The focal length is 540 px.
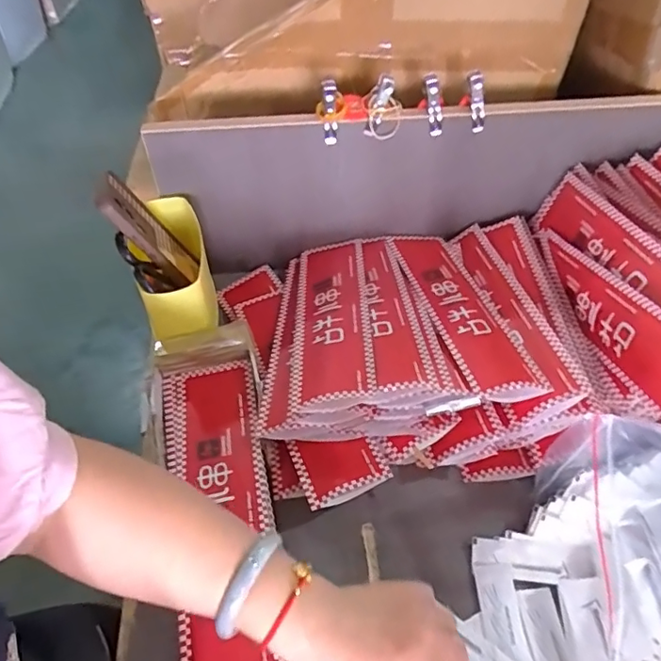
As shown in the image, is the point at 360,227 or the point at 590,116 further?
the point at 360,227

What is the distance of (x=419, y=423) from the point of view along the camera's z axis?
482 mm

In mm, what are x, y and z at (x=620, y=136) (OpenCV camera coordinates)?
(317, -213, 593)

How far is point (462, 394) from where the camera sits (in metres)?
0.462

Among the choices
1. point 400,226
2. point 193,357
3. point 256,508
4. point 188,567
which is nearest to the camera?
point 188,567

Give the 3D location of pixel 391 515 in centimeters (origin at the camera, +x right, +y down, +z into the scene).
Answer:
(5.5, 16.8, 49.1)

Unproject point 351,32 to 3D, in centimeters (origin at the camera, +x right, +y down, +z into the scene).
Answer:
(2.3, -32.1, 58.2)

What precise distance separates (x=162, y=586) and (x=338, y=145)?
442mm

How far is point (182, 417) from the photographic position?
53.0 cm

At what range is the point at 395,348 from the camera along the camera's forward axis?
0.496m

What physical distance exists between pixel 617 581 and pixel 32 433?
376 mm

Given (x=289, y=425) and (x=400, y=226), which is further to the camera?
(x=400, y=226)

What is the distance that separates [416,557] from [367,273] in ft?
0.962

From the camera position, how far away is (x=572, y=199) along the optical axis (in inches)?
23.46

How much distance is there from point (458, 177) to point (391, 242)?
0.351 feet

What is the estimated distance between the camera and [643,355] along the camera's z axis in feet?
1.463

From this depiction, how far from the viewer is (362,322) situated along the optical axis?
525 mm

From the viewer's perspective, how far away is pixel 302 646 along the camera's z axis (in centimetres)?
33.2

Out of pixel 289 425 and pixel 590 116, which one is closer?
pixel 289 425

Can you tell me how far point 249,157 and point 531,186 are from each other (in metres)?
0.325

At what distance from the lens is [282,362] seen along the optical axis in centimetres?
55.0

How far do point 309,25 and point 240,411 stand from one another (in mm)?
406

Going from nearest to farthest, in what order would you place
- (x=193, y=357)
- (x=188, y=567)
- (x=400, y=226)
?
(x=188, y=567) → (x=193, y=357) → (x=400, y=226)
